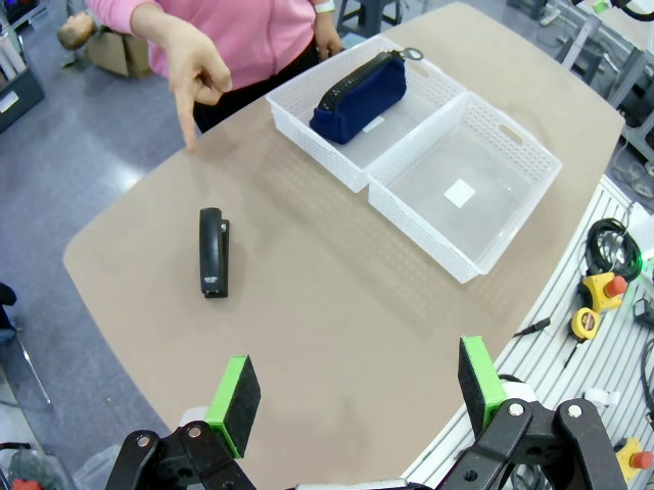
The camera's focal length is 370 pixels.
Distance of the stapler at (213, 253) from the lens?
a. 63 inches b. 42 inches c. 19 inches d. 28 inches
c
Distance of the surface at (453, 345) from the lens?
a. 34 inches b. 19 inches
b
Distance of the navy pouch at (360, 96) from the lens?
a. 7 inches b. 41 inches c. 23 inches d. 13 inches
c
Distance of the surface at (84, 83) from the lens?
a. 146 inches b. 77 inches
b
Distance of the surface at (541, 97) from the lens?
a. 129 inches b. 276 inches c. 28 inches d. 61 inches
c
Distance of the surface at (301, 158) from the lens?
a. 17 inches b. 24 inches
b
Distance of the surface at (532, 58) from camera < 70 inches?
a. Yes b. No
a
